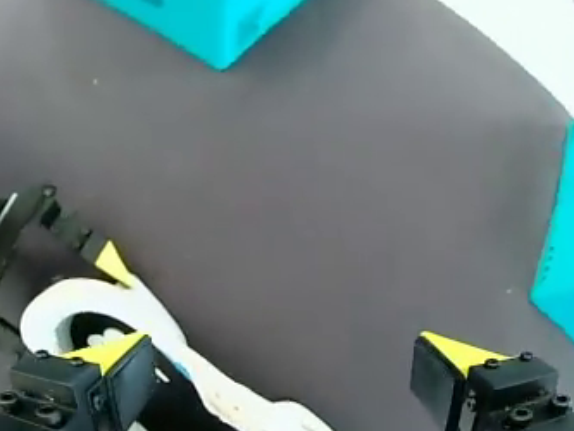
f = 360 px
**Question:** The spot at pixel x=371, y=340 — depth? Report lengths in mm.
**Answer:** 299 millimeters

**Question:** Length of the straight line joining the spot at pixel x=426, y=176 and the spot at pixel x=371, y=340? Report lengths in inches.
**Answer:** 6.8 inches

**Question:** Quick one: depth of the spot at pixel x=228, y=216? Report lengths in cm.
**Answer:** 30.8 centimeters

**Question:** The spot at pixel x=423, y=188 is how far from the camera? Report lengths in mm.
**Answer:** 347 millimeters

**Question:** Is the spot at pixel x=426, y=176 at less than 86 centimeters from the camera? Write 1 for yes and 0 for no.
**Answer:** 1

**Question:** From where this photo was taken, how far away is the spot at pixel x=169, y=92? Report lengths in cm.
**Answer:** 33.0 centimeters

